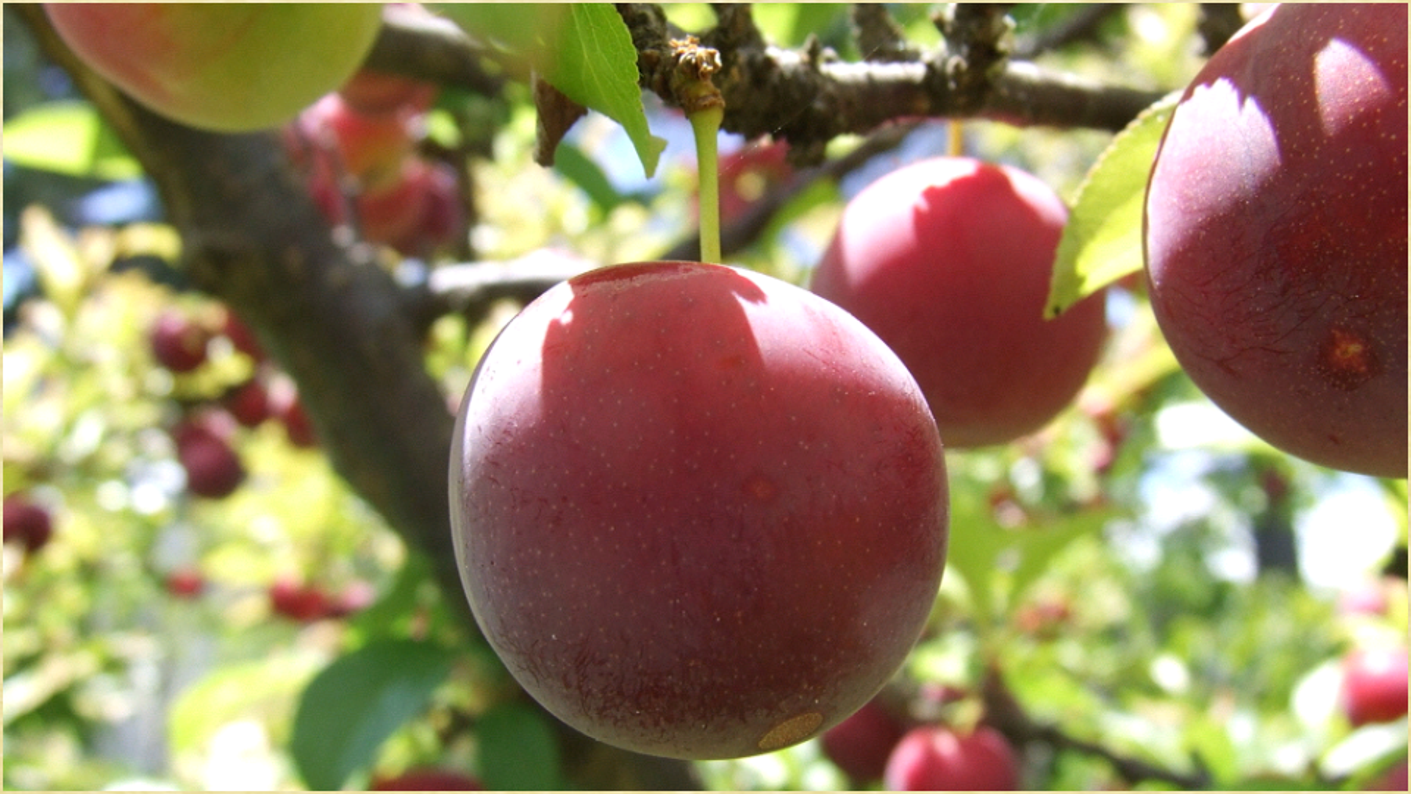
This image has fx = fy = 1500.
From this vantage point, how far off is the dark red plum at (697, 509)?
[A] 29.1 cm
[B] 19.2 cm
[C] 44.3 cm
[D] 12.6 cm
[D] 12.6 cm

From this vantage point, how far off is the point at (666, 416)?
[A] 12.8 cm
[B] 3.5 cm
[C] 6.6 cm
[A] 12.8 cm

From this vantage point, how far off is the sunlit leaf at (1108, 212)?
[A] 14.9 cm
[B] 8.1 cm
[A] 14.9 cm

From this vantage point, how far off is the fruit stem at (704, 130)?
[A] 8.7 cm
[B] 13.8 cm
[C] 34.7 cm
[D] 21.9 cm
[B] 13.8 cm

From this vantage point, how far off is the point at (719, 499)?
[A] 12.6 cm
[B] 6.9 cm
[A] 12.6 cm

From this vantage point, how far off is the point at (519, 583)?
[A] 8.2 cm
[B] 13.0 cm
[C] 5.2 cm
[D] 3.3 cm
[B] 13.0 cm

